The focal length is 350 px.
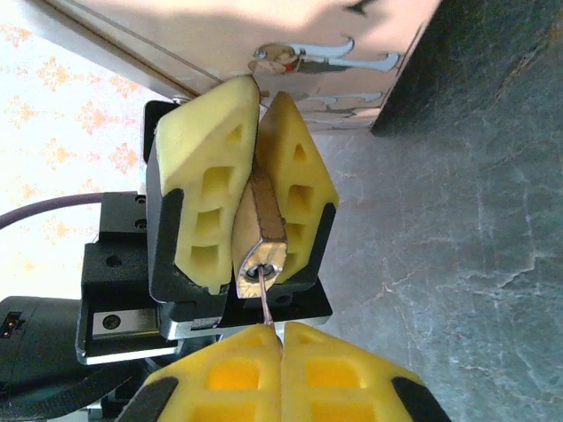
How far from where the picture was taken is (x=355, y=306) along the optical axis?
0.252 m

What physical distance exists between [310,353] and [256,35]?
73mm

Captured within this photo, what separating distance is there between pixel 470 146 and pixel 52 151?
712 mm

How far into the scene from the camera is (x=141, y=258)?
142 mm

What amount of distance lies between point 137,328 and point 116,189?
603mm

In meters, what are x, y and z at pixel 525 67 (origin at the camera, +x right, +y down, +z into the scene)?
(0.083, -0.049, 0.116)

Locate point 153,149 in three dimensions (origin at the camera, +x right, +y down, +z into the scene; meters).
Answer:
(-0.042, -0.020, 0.115)

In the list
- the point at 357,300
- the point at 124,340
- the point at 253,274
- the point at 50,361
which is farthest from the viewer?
the point at 357,300

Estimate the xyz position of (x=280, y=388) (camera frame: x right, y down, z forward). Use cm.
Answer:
(0.0, 3.1, 6.1)

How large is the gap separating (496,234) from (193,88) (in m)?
0.121

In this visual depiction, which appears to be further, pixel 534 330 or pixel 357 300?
pixel 357 300

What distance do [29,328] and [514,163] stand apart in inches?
8.94

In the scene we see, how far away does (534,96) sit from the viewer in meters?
0.112

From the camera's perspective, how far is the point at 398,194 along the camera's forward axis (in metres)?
0.196

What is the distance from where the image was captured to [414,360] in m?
0.177

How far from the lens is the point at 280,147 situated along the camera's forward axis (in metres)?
0.104

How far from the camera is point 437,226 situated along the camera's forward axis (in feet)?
0.530

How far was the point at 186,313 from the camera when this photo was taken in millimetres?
117

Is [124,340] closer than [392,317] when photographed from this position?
Yes

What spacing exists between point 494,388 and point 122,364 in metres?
0.177

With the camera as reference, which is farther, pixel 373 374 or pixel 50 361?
pixel 50 361

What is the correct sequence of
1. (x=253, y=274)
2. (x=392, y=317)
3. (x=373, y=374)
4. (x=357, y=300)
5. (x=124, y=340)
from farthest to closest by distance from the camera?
1. (x=357, y=300)
2. (x=392, y=317)
3. (x=124, y=340)
4. (x=253, y=274)
5. (x=373, y=374)

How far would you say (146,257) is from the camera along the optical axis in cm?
14.3
